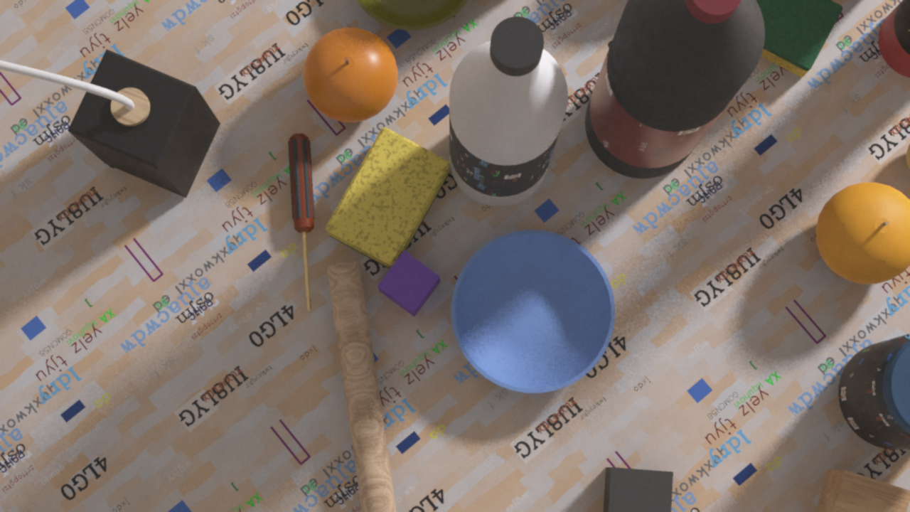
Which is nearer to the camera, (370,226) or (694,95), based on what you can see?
(694,95)

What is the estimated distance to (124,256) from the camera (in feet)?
3.549

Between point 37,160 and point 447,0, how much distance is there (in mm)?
338

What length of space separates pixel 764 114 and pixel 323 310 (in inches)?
14.61

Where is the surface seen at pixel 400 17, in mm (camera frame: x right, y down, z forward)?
(-42, -184, 1101)

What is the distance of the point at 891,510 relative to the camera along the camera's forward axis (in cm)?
100.8

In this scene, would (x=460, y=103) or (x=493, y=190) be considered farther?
(x=493, y=190)

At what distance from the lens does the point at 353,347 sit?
1.047 m

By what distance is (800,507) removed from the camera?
1056 millimetres

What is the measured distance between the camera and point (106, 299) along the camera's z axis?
107.7 cm

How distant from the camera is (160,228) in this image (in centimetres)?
108.5

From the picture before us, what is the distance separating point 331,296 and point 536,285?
0.154 meters

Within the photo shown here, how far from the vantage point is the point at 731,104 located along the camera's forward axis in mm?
1101

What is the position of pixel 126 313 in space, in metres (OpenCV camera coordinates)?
(-0.248, 0.044, 1.075)

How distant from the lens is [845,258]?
102.8 centimetres

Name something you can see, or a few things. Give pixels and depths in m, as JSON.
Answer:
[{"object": "bowl", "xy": [532, 311], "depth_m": 1.073}, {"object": "screwdriver", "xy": [302, 195], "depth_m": 1.073}]

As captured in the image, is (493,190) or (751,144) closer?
(493,190)

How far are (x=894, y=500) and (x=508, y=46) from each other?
1.497 ft
